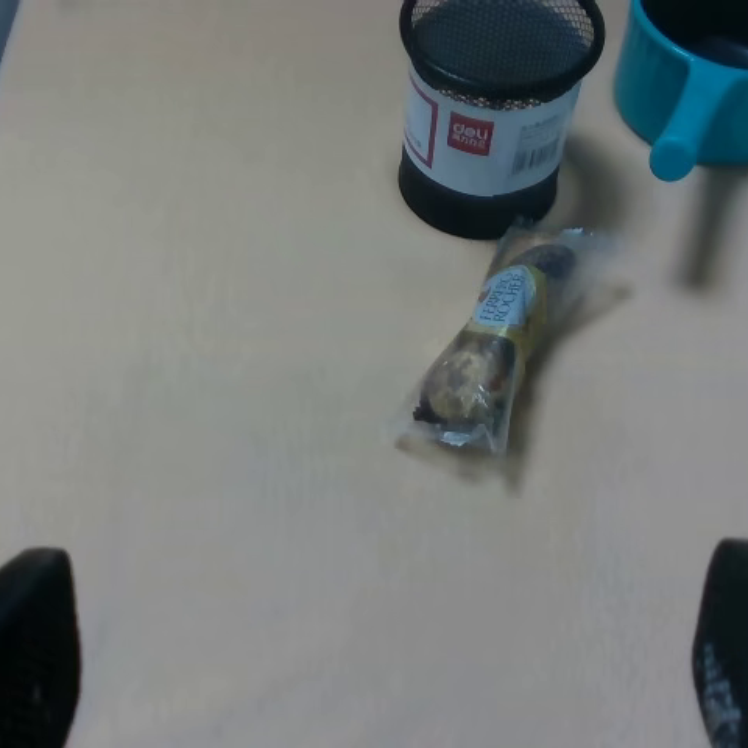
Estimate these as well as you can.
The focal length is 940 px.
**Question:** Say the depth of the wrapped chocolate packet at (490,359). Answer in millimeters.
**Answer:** Roughly 390 mm.

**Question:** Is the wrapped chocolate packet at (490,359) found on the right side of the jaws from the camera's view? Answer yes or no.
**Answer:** Yes.

